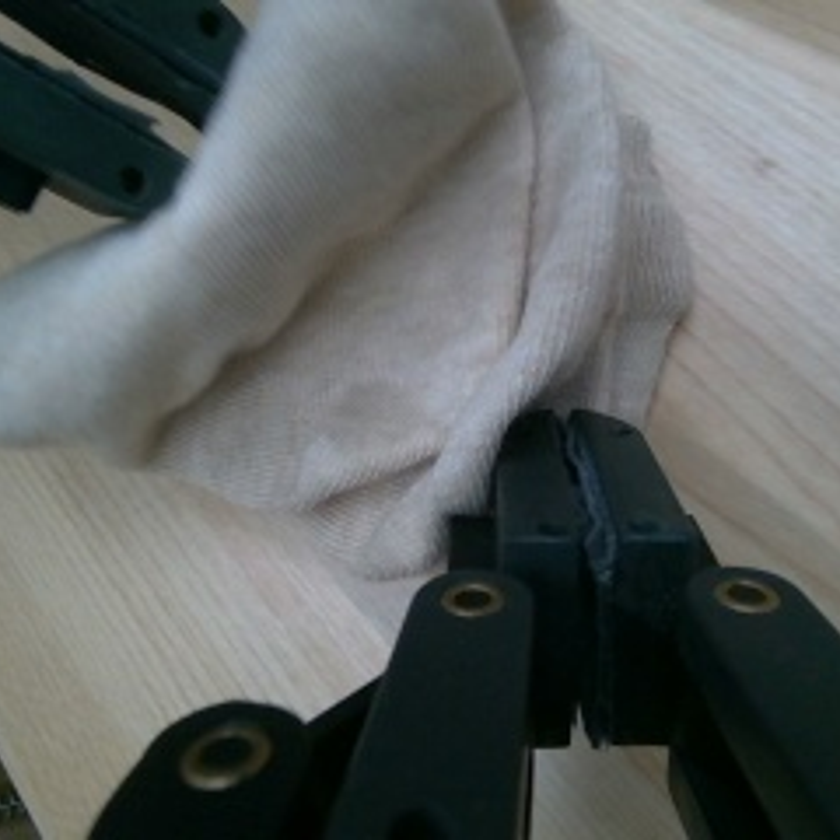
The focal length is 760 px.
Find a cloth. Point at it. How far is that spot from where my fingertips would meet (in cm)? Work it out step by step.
Where the fingertips would meet: at (555, 464), depth ≈ 11.2 cm
Cloth: at (400, 278), depth ≈ 11.2 cm
Ahead = object depth - fingertip depth = 11.2 - 11.2 = 0.0 cm
Right of the fingertips ≈ -2.3 cm
Down from the fingertips ≈ -2.7 cm
Straight-line distance = √(ahead² + right² + down²) = √(0.0² + (-2.3)² + (-2.7)²) = 3.5 cm
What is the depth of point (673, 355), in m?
0.112
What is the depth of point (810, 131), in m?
0.115
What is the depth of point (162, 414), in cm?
10.3
